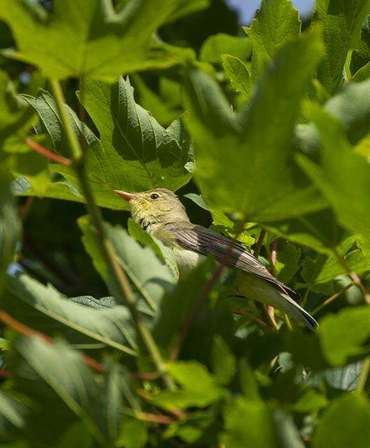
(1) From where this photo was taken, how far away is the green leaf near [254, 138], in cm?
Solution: 54.6 cm
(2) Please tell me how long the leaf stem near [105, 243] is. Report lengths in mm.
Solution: 155 mm
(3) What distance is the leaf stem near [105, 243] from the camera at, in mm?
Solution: 556 mm
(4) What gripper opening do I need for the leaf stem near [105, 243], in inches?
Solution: 0.2 in
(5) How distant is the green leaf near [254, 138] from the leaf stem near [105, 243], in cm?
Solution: 8.6 cm
